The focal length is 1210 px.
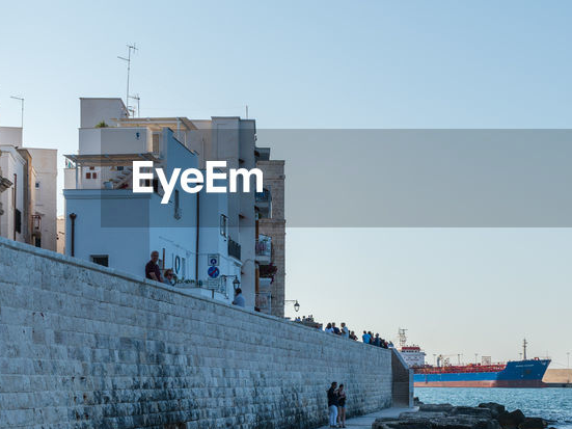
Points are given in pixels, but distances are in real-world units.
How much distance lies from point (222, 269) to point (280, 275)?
24335mm

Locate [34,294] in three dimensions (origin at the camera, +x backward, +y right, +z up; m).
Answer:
(-12.28, -2.54, -0.81)

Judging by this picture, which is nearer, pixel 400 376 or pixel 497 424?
pixel 497 424

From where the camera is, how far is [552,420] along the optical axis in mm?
69406

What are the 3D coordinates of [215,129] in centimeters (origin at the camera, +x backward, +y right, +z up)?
(-5791, -338, 408)

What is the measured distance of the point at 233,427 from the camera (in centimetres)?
2162

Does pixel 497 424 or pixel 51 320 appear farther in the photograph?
pixel 497 424

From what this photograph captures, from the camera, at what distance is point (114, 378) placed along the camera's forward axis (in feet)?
47.9

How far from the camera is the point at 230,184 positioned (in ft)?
179

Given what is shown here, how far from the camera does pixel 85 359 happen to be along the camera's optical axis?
1361 cm

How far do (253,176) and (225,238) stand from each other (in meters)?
9.06

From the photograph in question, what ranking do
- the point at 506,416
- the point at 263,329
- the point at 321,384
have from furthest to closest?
1. the point at 506,416
2. the point at 321,384
3. the point at 263,329

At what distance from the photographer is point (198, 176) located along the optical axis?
46.4 m

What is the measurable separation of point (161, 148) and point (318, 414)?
530 inches

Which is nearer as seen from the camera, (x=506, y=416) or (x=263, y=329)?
(x=263, y=329)

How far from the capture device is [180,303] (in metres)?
18.0

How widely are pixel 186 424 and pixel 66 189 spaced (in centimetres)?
2400

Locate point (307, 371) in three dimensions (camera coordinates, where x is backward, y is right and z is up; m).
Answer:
(-31.48, 0.57, -4.06)

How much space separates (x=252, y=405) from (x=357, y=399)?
65.2 feet

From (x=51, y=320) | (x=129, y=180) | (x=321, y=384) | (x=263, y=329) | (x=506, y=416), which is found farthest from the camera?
(x=506, y=416)

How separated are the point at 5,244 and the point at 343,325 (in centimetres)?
3726

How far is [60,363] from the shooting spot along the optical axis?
42.1 feet

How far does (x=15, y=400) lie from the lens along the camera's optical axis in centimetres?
1155
